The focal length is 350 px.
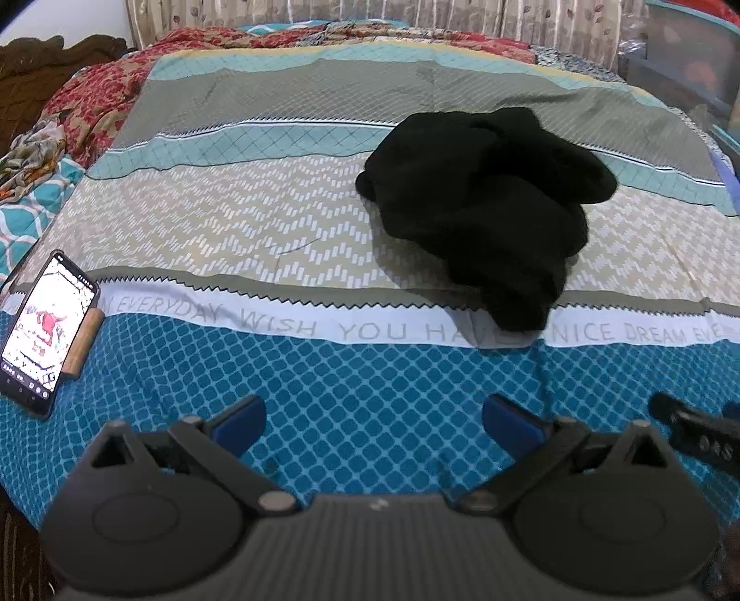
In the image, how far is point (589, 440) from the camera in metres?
0.084

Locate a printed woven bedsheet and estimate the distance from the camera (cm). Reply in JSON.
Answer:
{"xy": [231, 217], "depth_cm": 36.9}

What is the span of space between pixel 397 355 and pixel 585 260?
0.232 metres

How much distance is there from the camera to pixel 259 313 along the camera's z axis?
10.94 inches

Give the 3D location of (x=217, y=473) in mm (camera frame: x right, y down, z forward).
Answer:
(-37, 35, 67)

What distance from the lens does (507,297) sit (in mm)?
236

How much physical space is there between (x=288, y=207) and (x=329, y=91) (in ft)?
1.031

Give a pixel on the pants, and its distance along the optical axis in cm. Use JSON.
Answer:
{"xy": [481, 204], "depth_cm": 24.7}

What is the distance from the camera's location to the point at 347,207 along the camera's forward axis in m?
0.382

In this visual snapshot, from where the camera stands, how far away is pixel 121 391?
0.225 metres

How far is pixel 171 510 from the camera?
0.050m

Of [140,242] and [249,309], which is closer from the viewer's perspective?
[249,309]

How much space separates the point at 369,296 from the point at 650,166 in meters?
0.621

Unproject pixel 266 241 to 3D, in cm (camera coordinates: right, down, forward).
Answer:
(-11.7, -8.1, 33.8)

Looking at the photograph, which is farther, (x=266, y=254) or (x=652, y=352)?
(x=266, y=254)

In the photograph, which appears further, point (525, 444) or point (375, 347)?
point (375, 347)

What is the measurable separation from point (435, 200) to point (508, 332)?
0.397 ft

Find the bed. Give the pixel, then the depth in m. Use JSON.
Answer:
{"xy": [324, 370], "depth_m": 0.248}

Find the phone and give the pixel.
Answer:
(42, 331)

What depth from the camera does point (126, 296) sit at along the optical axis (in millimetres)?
288

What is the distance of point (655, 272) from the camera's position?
30.7 cm
